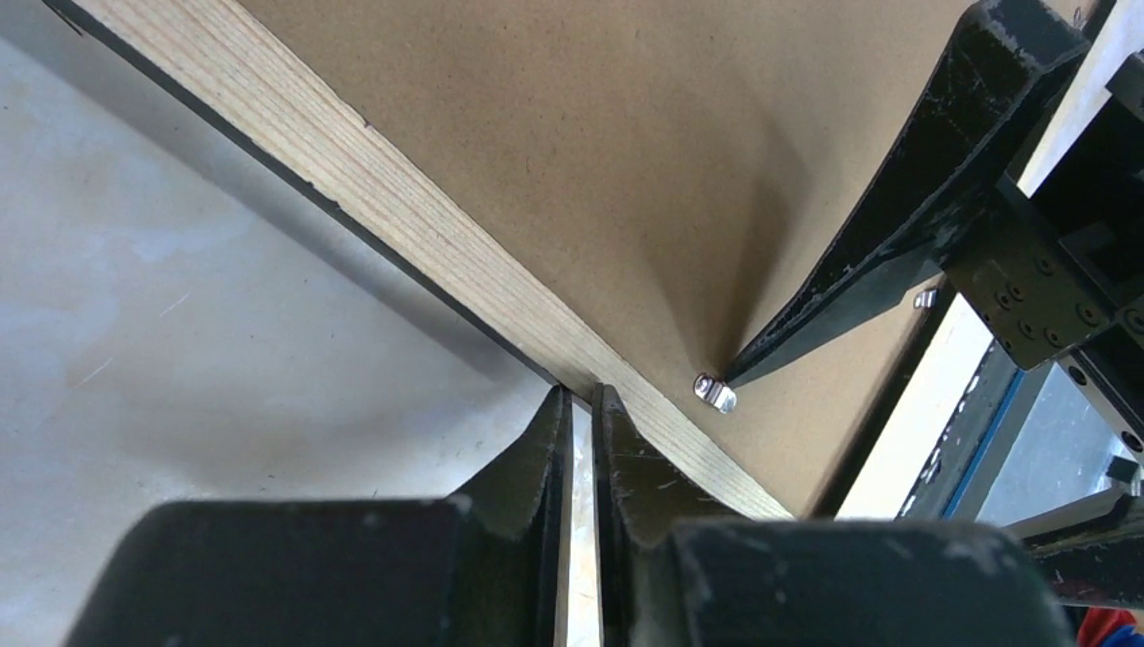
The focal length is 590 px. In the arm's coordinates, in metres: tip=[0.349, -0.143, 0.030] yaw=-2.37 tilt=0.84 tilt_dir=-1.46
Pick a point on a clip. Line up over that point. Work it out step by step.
Clip: at (715, 392)
Going straight down, the gripper lands at: (551, 382)
Gap right in the picture ≈ 0.060 m
Gap up in the picture ≈ -0.014 m
Picture right, in the arm's axes = (cos(yaw), sin(yaw)) = (cos(-2.37), sin(-2.37)) = (-0.717, -0.697)
Picture up, in the arm's axes = (-sin(yaw), cos(yaw)) = (0.697, -0.717)
Move = gap right · picture right + gap up · picture up = 0.060 · (-0.717, -0.697) + (-0.014) · (0.697, -0.717) = (-0.053, -0.032) m
Goal = tip + move = (0.349, -0.143) + (-0.053, -0.032) = (0.296, -0.175) m
Distance to move = √((-0.053)² + (-0.032)²) = 0.062 m
Lined up to begin with (within 0.02 m)? 0.062 ≥ 0.02, so no
